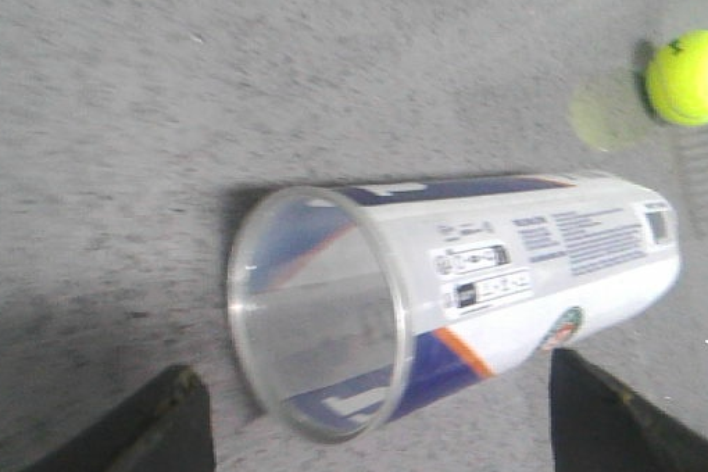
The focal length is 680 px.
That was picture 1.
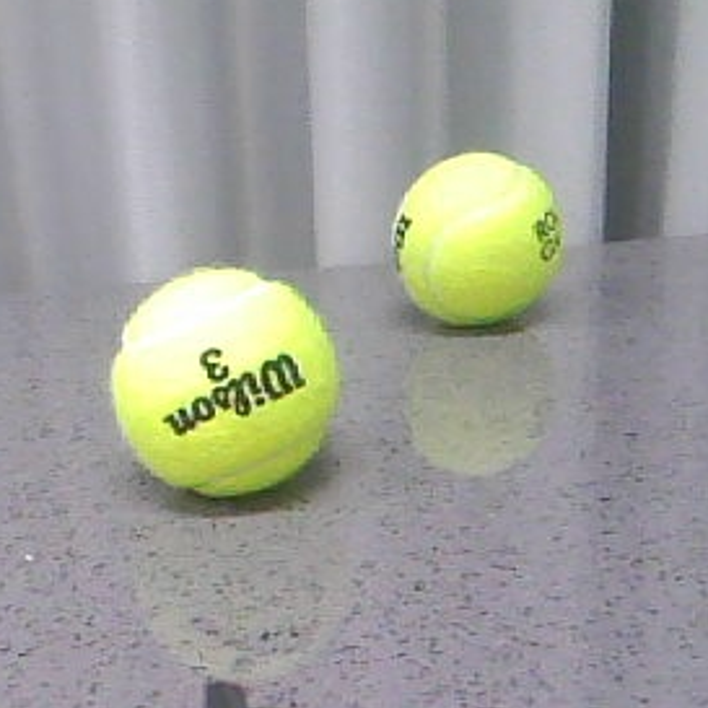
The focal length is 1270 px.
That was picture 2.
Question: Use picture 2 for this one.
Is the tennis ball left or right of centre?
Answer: left

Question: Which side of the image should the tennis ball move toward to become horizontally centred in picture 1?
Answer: left

